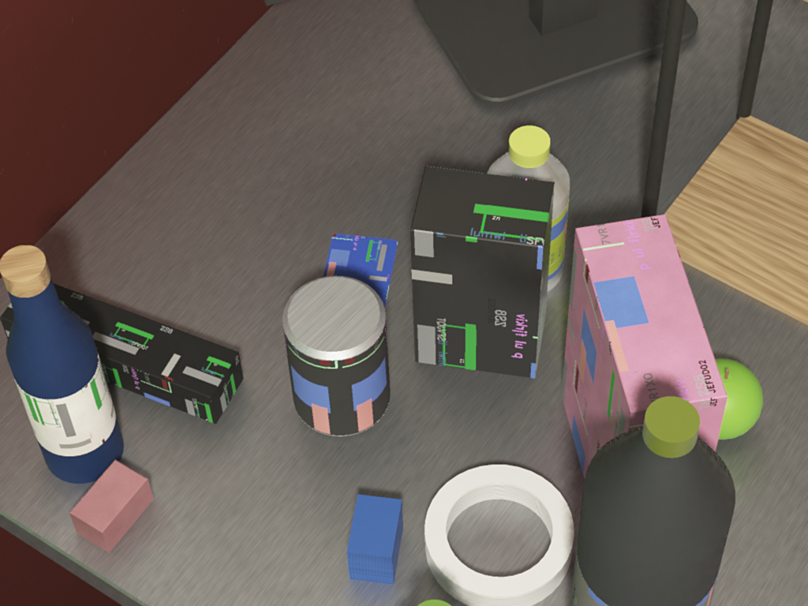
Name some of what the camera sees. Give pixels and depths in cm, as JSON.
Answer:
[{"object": "block", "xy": [375, 539], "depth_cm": 123.0}, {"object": "bottle", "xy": [653, 515], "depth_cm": 99.1}]

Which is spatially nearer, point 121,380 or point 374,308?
point 374,308

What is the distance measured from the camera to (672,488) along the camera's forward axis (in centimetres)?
98.2

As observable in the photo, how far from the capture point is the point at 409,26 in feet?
5.18

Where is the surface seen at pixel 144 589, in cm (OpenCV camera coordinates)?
(-18.5, 20.4, 125.8)

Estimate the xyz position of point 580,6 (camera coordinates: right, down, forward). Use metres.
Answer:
(0.155, -0.260, 1.546)

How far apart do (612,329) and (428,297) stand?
7.99 inches

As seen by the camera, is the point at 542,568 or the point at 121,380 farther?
the point at 121,380

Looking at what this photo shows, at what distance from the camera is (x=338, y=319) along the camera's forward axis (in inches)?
49.50

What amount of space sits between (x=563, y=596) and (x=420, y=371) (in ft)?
0.71

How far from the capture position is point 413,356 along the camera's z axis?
1370 mm

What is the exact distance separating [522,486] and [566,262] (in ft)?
0.74

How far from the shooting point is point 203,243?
1.44 m

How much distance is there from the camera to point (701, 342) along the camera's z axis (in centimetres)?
112.1

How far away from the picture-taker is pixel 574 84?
1.53 m

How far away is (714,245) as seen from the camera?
4.656ft

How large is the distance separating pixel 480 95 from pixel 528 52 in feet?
0.21
